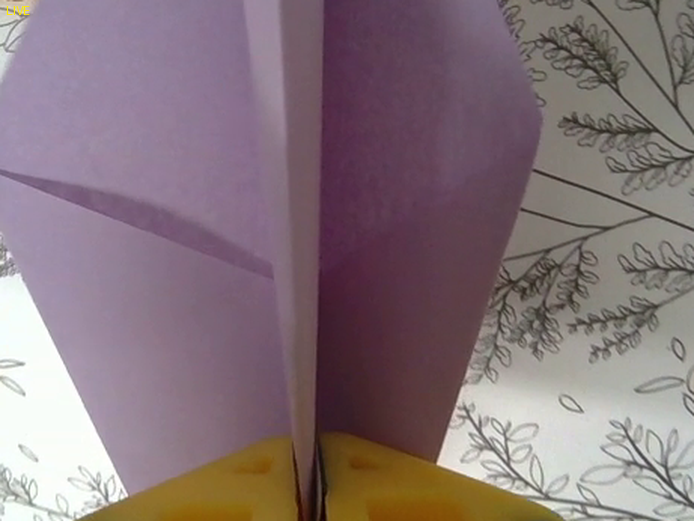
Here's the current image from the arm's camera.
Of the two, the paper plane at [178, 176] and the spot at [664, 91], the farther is the spot at [664, 91].
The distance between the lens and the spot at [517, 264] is 12.2 cm.
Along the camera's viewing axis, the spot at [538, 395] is 12.8 cm out.
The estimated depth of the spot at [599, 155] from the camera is 11.7 cm.
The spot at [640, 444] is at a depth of 13.0 cm.
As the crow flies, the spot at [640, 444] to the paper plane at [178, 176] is 11.0 cm.
